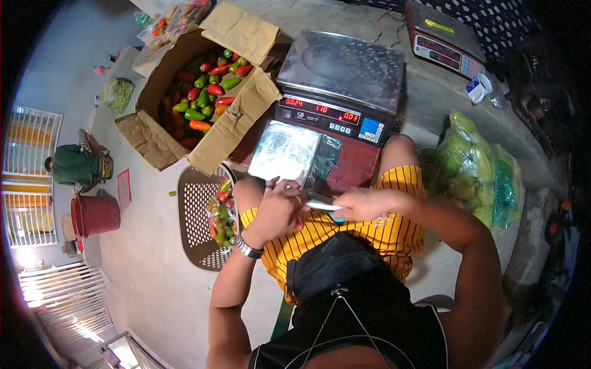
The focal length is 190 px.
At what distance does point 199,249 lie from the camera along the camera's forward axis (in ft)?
2.469

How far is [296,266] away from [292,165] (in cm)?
29.2

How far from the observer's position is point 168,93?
540mm

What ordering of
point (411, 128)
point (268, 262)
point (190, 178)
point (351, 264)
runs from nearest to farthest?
1. point (351, 264)
2. point (268, 262)
3. point (190, 178)
4. point (411, 128)

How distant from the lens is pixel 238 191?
572 mm

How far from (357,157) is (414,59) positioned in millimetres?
458

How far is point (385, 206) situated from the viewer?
0.329m

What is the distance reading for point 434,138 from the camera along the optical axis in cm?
84.6

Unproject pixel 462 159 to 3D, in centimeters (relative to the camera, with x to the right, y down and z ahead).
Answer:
(57.5, -8.3, 45.8)

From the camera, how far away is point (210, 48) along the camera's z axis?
0.536 metres

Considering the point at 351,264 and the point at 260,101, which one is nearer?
the point at 351,264

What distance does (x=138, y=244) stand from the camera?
1.138 meters

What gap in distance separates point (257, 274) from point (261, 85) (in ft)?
2.941

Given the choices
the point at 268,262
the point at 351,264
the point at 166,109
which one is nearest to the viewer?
the point at 351,264

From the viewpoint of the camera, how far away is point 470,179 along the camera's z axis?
1.416ft

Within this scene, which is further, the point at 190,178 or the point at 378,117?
the point at 190,178

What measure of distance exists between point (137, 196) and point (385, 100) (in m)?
1.778

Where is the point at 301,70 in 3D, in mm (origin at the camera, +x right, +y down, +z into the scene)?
(21, -313, 465)

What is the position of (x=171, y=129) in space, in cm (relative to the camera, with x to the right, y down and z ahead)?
(-44.5, -19.6, 56.7)

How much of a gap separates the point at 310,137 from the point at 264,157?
0.155m

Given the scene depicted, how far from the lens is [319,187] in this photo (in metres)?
0.554

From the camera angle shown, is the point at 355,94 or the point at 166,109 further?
the point at 166,109

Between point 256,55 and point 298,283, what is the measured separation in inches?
23.45
